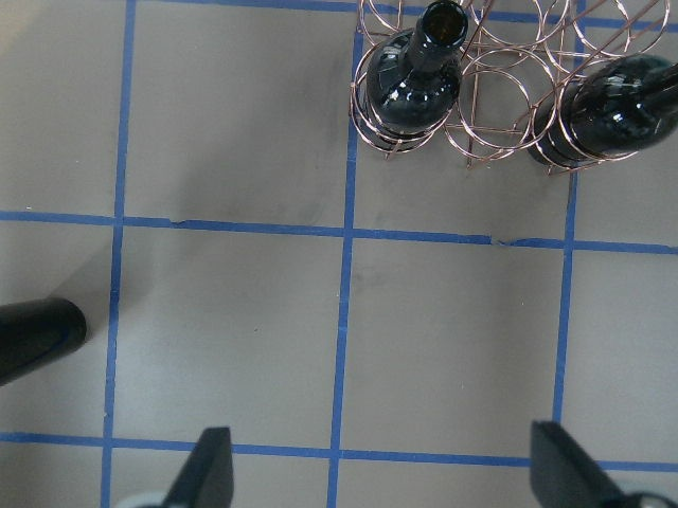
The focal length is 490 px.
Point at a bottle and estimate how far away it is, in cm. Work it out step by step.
Position in the image: (620, 111)
Opposite edges: (594, 74), (616, 154)
Span in pixels = √((616 − 594)² + (154 − 74)²) = 83 px
Actual span ≈ 6.5 cm
Distance = focal length × actual span / span in pixels = 490 × 6.5 / 83 = 38.4 cm
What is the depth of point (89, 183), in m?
0.519
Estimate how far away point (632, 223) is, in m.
0.527
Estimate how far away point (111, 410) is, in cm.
52.5
